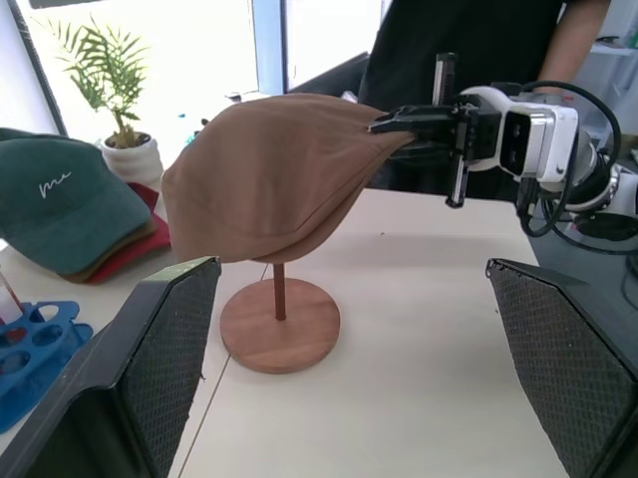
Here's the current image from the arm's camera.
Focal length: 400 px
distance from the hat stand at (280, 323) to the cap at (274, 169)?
21.2 cm.

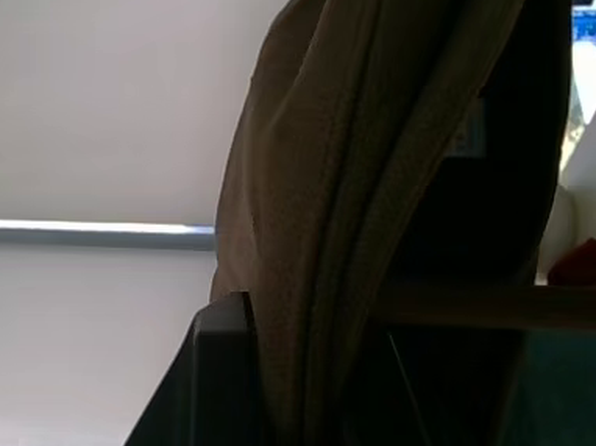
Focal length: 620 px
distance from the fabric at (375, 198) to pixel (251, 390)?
2.5 cm.

